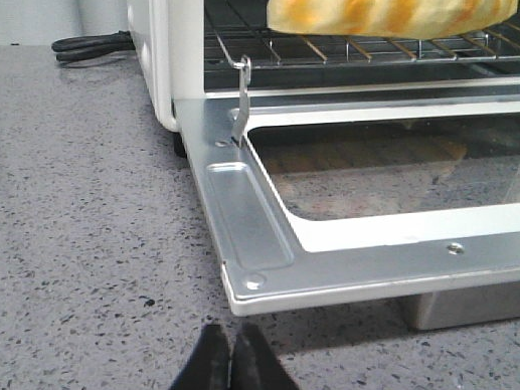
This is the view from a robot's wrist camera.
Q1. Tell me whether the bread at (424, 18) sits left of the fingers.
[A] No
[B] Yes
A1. A

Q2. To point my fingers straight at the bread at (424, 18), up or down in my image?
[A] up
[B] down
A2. A

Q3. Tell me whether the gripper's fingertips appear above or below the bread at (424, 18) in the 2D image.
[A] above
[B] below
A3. B

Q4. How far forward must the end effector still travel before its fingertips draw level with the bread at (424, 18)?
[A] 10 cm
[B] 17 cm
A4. B

